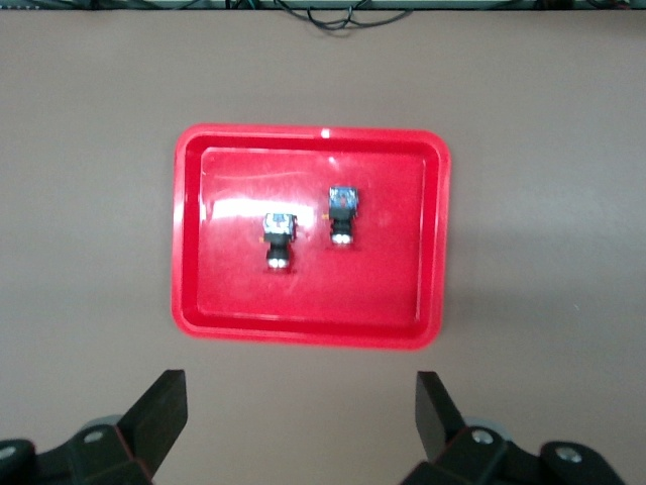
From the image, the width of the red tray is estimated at 13 inches.
